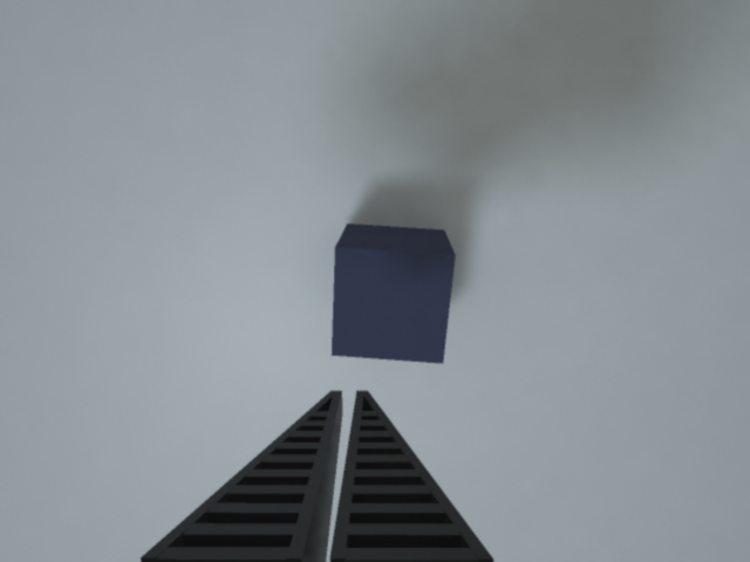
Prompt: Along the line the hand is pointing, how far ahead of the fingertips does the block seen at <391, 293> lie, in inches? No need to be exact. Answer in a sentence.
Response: Looking down the gripper's axis, the fingertips are behind the block seen at <391, 293> by 2 in.

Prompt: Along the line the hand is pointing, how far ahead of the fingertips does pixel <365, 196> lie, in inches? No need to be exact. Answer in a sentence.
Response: Looking down the gripper's axis, the fingertips are behind pixel <365, 196> by 4 in.

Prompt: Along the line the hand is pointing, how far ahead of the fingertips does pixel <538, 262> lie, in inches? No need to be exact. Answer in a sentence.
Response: Looking down the gripper's axis, the fingertips are behind pixel <538, 262> by 4 in.

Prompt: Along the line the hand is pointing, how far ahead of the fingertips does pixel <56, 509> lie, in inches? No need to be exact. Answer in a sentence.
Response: Looking down the gripper's axis, the fingertips are behind pixel <56, 509> by 4 in.

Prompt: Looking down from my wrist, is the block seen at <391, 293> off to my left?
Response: Nope.

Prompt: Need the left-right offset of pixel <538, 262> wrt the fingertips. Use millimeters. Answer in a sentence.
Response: Compared with the fingertips, pixel <538, 262> sits off to the side by 78 mm to the right.

